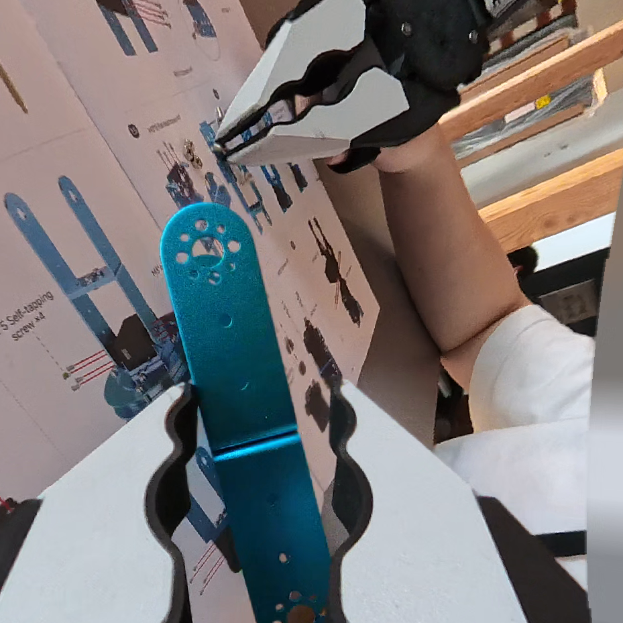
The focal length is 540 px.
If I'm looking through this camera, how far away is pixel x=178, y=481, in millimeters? Approximately 99 millimeters
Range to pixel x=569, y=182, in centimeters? Approximately 241.0 centimeters
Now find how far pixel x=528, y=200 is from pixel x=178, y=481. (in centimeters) Approximately 256.9 centimeters
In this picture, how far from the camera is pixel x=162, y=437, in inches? Approximately 4.1 inches
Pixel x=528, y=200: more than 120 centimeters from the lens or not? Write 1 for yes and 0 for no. 1
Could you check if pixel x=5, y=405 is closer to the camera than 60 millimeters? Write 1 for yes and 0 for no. 0
